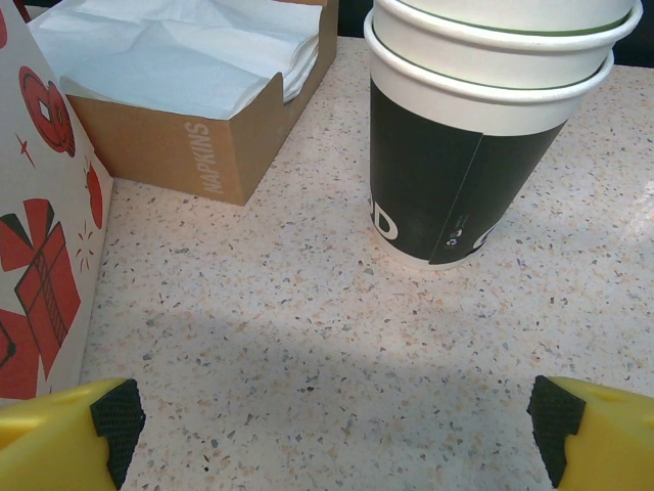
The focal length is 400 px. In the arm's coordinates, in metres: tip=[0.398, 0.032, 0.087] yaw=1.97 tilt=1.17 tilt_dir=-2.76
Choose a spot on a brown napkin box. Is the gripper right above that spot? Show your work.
Brown napkin box: at (203, 92)
Where the gripper would land: (325, 473)
Offset right in the picture ≈ -0.073 m
Offset up in the picture ≈ 0.183 m
Picture right, in the arm's axes = (cos(yaw), sin(yaw)) = (cos(1.97), sin(1.97)) = (-0.389, 0.921)
Picture up, in the arm's axes = (-sin(yaw), cos(yaw)) = (-0.921, -0.389)
Move = offset right × picture right + offset up × picture up = -0.073 × (-0.389, 0.921) + 0.183 × (-0.921, -0.389) = (-0.140, -0.138) m
New position = tip + move = (0.398, 0.032) + (-0.140, -0.138) = (0.258, -0.106) m
Distance to move = √((-0.140)² + (-0.138)²) = 0.197 m
Lined up (within 0.02 m)? 0.197 ≥ 0.02, so no
